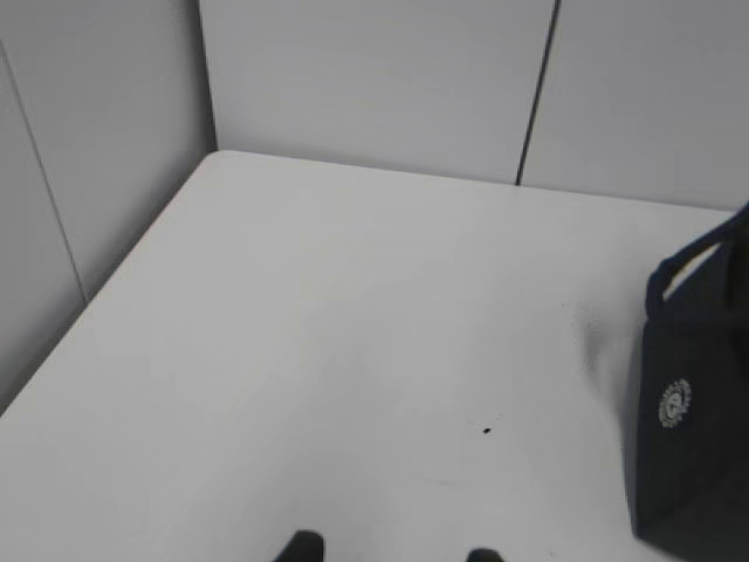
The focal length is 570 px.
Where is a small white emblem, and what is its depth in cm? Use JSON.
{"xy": [677, 397], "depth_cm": 39.2}
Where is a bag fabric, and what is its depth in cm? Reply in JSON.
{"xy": [691, 498], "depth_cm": 32.4}
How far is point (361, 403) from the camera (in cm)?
44.3
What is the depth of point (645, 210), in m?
0.663
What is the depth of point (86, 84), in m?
0.512
